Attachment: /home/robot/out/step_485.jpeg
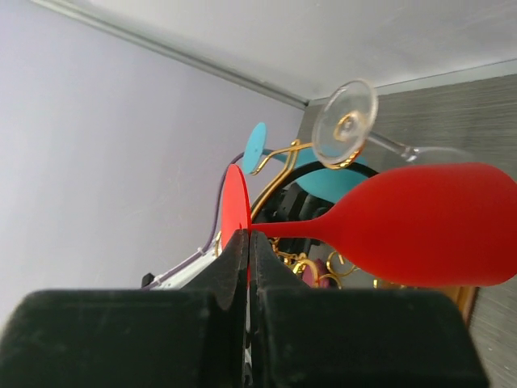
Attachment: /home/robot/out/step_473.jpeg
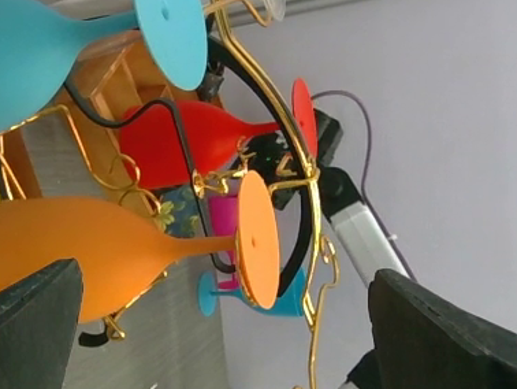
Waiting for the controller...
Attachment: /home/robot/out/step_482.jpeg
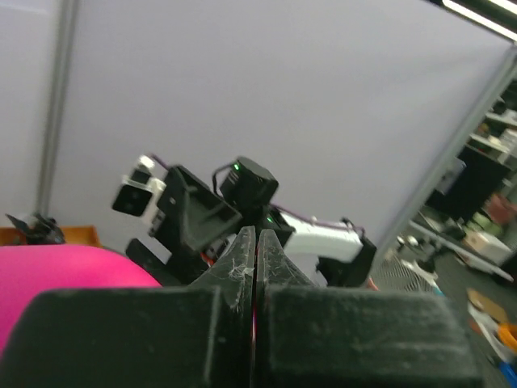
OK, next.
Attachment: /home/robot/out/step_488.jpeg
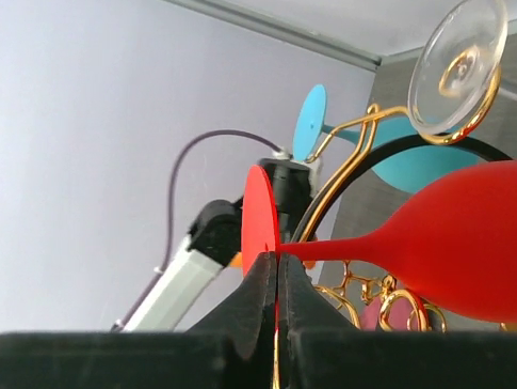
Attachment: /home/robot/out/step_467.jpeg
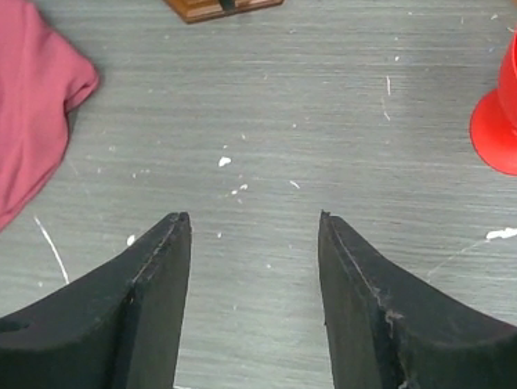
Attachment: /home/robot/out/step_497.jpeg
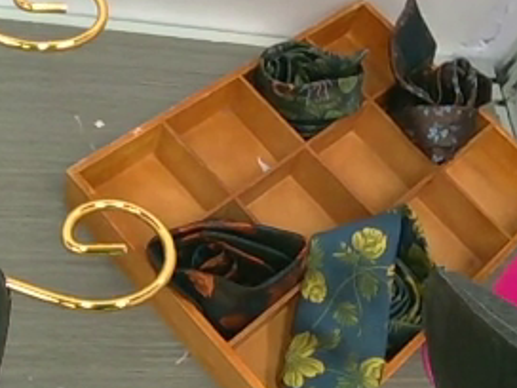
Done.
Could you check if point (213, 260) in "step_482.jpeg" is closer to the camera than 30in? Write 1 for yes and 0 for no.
1
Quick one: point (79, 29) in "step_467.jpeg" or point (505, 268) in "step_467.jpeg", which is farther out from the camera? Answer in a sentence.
Between point (505, 268) in "step_467.jpeg" and point (79, 29) in "step_467.jpeg", the greater distance from the camera belongs to point (79, 29) in "step_467.jpeg".
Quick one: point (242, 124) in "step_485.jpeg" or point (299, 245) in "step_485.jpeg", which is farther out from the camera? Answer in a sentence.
Between point (299, 245) in "step_485.jpeg" and point (242, 124) in "step_485.jpeg", the object deeper in the scene is point (242, 124) in "step_485.jpeg".
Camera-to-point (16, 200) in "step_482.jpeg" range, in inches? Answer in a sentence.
From where the picture was taken, point (16, 200) in "step_482.jpeg" is about 34.2in away.
